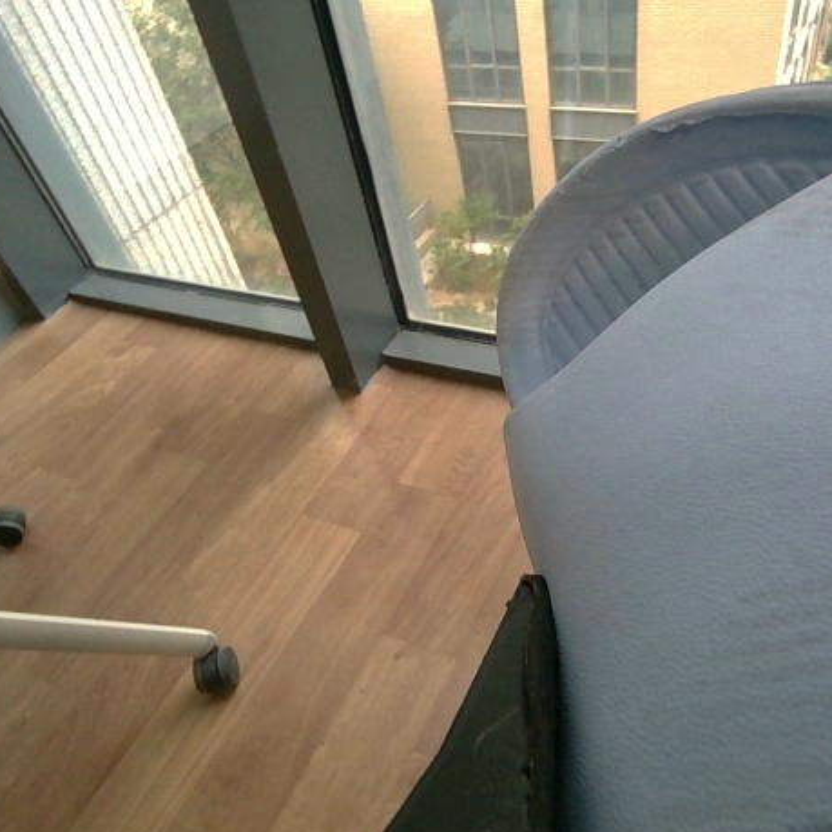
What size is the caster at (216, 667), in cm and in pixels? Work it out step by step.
True span ≈ 5.8 cm
Edge pixels: (216, 648), (216, 695)
Apparent span = 695 - 648 = 47 px
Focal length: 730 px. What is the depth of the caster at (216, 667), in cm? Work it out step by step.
Depth = focal length * true span / apparent span = 730 * 5.8 / 47 = 90.1 cm
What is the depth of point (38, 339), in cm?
150.1
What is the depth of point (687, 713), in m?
0.07
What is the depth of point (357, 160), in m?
1.08
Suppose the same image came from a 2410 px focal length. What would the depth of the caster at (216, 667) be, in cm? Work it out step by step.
Depth = focal length * true span / apparent span = 2410 * 5.8 / 47 = 297.4 cm
